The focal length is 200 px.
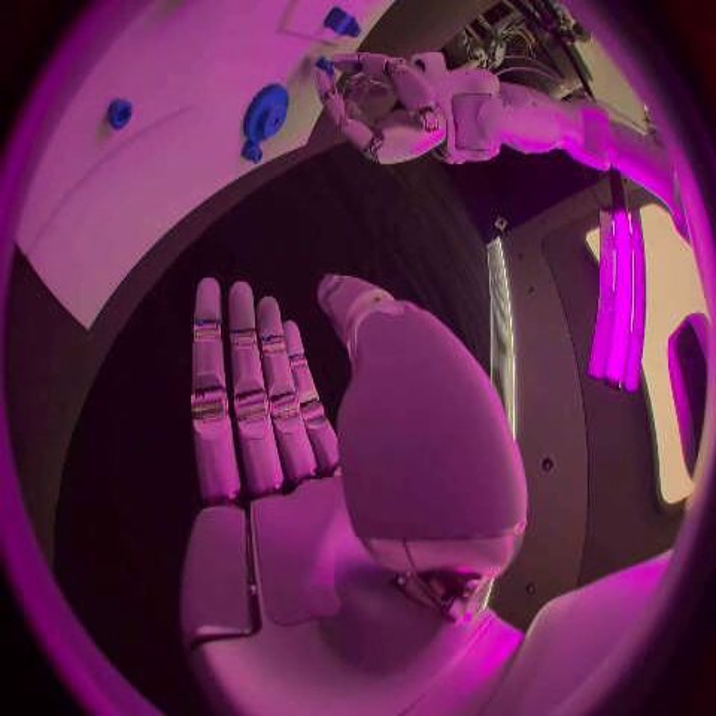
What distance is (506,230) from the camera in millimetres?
2079

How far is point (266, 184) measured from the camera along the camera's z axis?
0.287 meters

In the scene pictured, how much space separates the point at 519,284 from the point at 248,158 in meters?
2.574

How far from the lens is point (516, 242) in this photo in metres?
1.889

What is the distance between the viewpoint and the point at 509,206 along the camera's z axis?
1841mm

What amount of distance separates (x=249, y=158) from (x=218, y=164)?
0.043m

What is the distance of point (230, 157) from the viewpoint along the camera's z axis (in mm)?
158

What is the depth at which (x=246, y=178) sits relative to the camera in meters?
0.243

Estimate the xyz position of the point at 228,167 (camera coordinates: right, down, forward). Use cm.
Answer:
(-14.8, -17.9, 16.8)

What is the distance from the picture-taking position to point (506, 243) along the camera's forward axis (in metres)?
2.051

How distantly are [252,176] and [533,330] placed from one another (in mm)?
2252

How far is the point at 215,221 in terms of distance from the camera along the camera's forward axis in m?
0.226

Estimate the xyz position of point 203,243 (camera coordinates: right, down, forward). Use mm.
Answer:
(-210, -126, 216)

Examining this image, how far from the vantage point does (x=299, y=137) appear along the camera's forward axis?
0.825ft

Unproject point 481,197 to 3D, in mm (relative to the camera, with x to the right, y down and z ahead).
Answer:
(1628, -1634, 1958)
